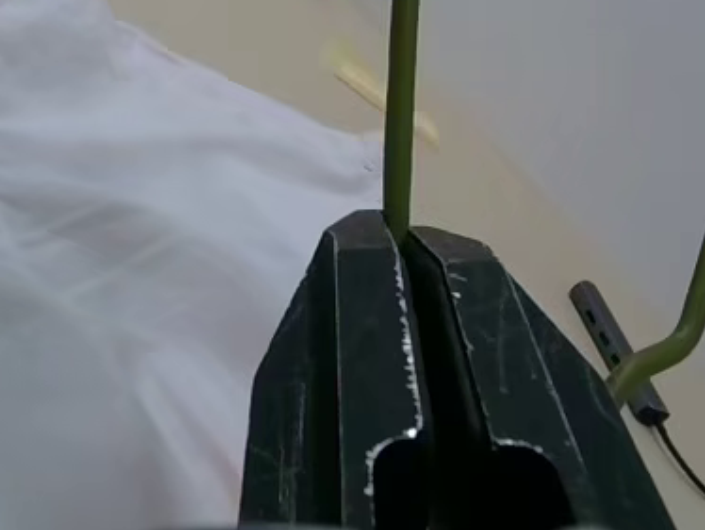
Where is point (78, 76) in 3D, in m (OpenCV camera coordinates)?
(-0.125, -0.086, 0.329)

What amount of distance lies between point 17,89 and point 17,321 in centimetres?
11.5

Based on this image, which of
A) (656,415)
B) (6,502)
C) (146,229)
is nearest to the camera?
(6,502)

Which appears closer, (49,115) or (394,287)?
(394,287)

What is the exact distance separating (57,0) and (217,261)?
0.14 meters

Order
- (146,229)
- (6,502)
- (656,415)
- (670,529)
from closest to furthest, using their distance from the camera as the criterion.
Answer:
1. (670,529)
2. (6,502)
3. (146,229)
4. (656,415)

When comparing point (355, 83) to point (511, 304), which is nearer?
point (511, 304)

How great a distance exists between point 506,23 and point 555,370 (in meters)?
0.64

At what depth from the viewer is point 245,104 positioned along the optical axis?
1.329 feet

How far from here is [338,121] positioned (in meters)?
0.51

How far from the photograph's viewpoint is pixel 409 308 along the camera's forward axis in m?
0.07

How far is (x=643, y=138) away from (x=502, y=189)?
0.12m

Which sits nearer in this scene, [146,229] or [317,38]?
[146,229]

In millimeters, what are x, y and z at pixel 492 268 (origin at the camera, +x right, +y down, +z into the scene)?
(14, 0, 75)

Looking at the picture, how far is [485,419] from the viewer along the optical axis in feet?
0.20

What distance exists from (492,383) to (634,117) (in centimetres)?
60.5

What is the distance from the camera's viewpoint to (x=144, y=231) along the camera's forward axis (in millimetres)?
297

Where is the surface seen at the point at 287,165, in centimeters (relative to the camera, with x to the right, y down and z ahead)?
(-3.4, -5.3, 39.2)

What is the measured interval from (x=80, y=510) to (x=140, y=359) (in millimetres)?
60

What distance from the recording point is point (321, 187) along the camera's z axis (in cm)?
40.1

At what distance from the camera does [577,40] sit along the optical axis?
62.5 centimetres

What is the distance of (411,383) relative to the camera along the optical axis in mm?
64

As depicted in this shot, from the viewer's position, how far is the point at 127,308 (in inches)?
10.73
